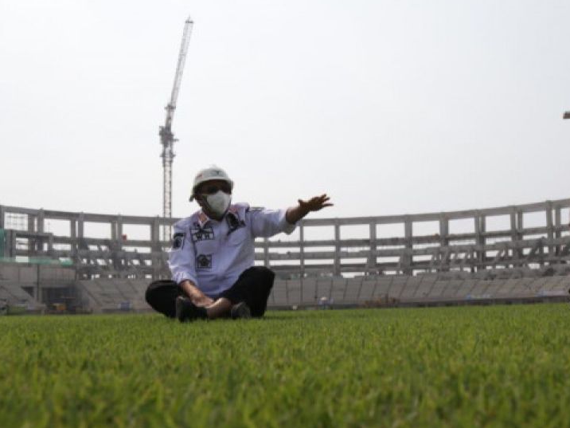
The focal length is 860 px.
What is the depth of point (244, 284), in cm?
423.8
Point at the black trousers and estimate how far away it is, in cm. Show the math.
Location: (235, 293)
Edge pixels: (146, 298), (271, 287)
Apparent size = √((271 − 146)² + (298 − 287)²) = 125 px
True size ≈ 63.0 cm
Depth = focal length × true size ÷ apparent size = 860 × 63.0 ÷ 125 = 433.4 cm
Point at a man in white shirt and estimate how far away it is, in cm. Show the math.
Location: (220, 253)
Edge pixels: (177, 316), (322, 194)
Apparent size = √((322 − 177)² + (316 − 194)²) = 189 px
True size ≈ 95.5 cm
Depth = focal length × true size ÷ apparent size = 860 × 95.5 ÷ 189 = 434.6 cm
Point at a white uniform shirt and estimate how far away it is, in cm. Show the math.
Location: (220, 245)
Edge pixels: (170, 272), (285, 213)
Apparent size = √((285 − 170)² + (272 − 213)²) = 129 px
True size ≈ 65.4 cm
Depth = focal length × true size ÷ apparent size = 860 × 65.4 ÷ 129 = 436.0 cm
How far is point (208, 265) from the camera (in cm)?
435.8
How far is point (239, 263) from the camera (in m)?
4.36
